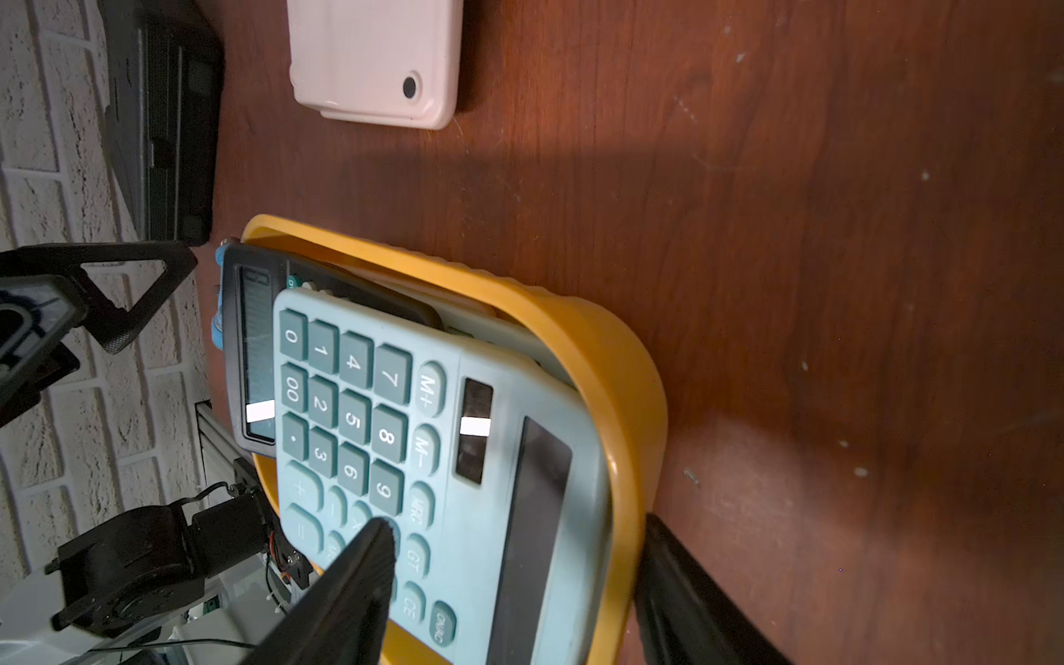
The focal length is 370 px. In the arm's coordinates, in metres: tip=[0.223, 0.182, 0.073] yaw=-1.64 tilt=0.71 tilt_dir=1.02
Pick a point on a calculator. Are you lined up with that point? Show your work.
Calculator: at (430, 433)
Where the gripper would land if lowered straight down: (538, 518)
Error right in the picture ≈ -0.039 m
Error up in the picture ≈ 0.013 m
Picture right, in the arm's axes = (cos(yaw), sin(yaw)) = (cos(-1.64), sin(-1.64)) = (-0.069, -0.998)
Picture up, in the arm's axes = (-sin(yaw), cos(yaw)) = (0.998, -0.069)
Move = error right * picture right + error up * picture up = -0.039 * (-0.069, -0.998) + 0.013 * (0.998, -0.069) = (0.016, 0.038) m
Goal = tip + move = (0.223, 0.182) + (0.016, 0.038) = (0.239, 0.220) m
Length of the move = sqrt(0.016^2 + 0.038^2) = 0.041 m
Lined up (within 0.02 m)? 0.041 >= 0.02, so no
